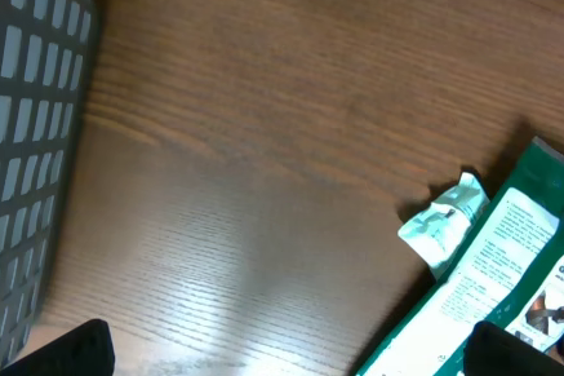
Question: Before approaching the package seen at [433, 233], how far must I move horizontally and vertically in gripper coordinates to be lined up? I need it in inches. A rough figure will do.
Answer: right by 5 / down by 4

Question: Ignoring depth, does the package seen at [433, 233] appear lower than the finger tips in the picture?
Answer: no

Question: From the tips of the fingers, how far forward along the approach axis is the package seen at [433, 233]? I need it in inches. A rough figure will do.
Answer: 9

